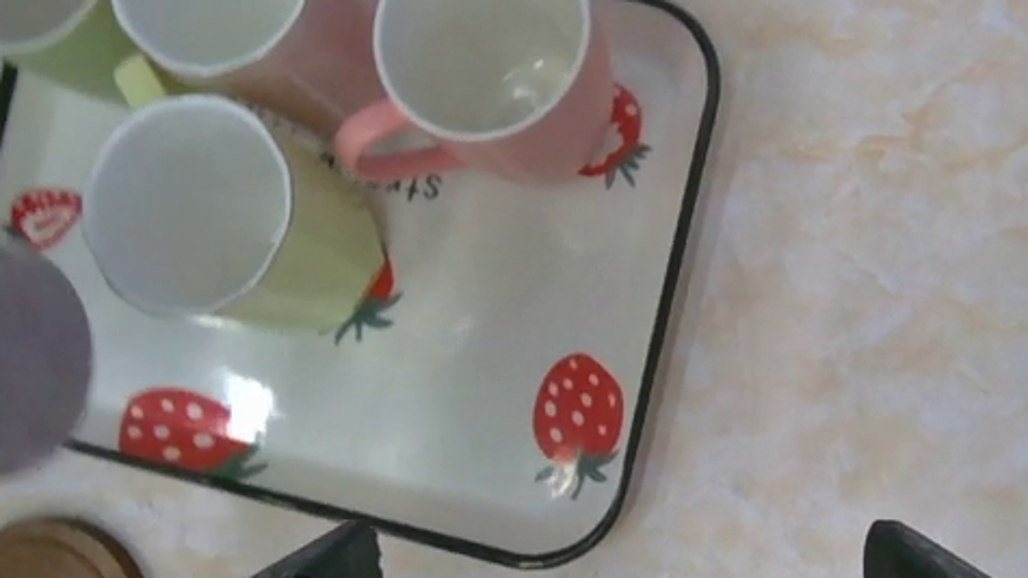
Of the strawberry-print tray and the light green cup located at (230, 230), nearest the camera position is the light green cup.
Measured in 3D, the distance from the strawberry-print tray located at (440, 421) to the light green cup located at (230, 230) is 13.3 cm.
The real-world width of the light green cup located at (230, 230) is close to 7.5 cm.
